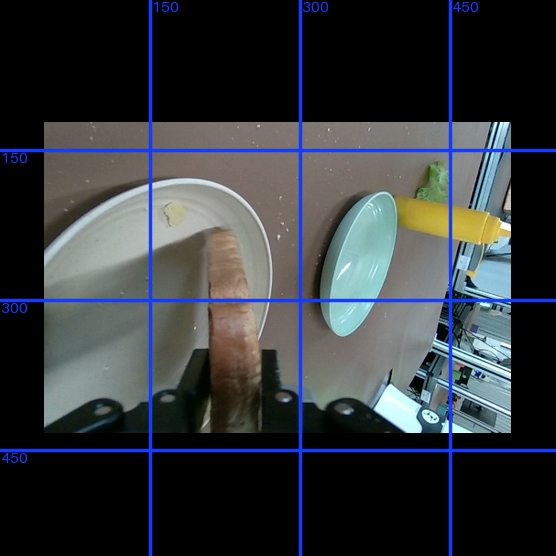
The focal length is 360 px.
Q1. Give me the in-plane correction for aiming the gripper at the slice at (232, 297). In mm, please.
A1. 2 millimeters to the left, then 31 millimeters up

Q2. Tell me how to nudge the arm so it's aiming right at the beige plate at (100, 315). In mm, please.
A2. 79 millimeters to the left, then 14 millimeters up

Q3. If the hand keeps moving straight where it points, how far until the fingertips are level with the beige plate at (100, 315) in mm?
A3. ~37 millimeters

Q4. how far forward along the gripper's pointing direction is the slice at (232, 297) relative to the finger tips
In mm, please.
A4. ~13 millimeters

